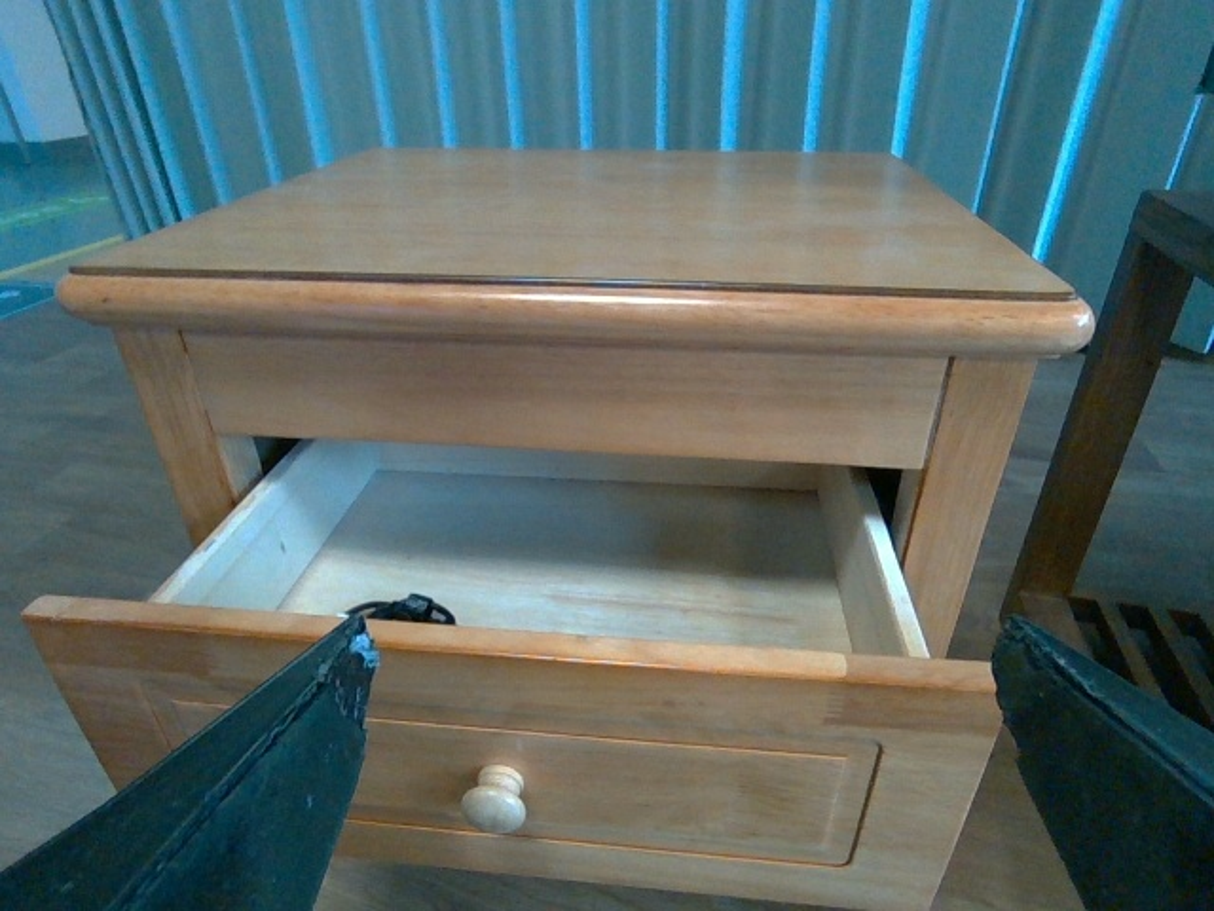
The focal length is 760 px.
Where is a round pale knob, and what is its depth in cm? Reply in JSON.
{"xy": [496, 807], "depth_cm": 28.6}
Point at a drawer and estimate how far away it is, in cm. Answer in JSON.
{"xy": [685, 646], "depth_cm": 27.0}
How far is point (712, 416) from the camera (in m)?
0.362
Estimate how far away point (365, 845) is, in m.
0.340
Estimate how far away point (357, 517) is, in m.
0.513
